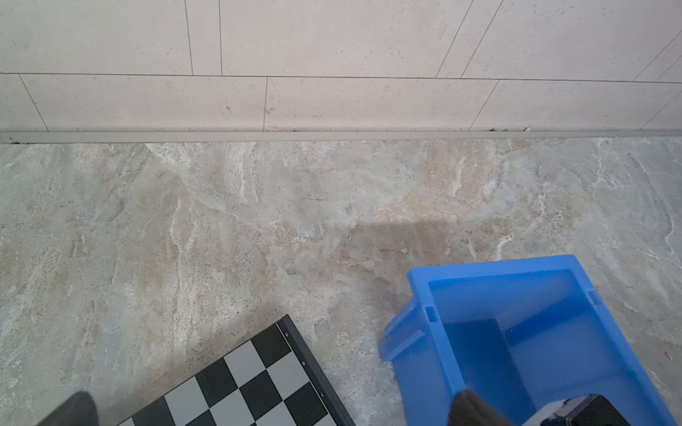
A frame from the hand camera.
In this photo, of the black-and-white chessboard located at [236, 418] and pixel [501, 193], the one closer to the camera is the black-and-white chessboard located at [236, 418].
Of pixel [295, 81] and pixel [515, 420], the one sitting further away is pixel [295, 81].
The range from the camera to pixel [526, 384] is 40.1 cm.
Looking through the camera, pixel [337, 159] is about 49.7 cm away.
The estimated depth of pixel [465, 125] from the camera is 59.7 cm.
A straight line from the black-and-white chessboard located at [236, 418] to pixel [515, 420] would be 25.8 cm long.
